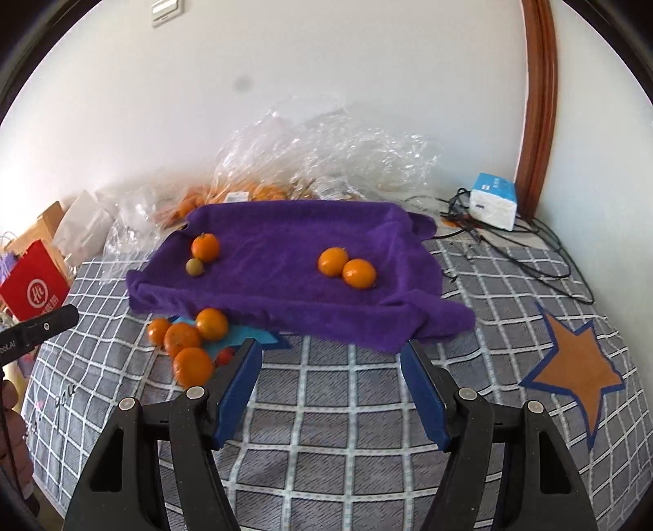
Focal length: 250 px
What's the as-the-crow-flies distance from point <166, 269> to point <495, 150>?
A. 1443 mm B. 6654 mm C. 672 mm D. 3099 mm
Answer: C.
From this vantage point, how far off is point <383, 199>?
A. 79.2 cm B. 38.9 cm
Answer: B.
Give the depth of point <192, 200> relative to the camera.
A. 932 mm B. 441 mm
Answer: B.
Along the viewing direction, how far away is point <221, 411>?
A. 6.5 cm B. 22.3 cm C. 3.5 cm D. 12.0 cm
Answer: A.
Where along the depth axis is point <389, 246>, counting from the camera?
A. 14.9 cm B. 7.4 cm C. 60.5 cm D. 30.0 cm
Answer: D.
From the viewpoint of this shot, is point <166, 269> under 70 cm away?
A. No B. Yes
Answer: B.
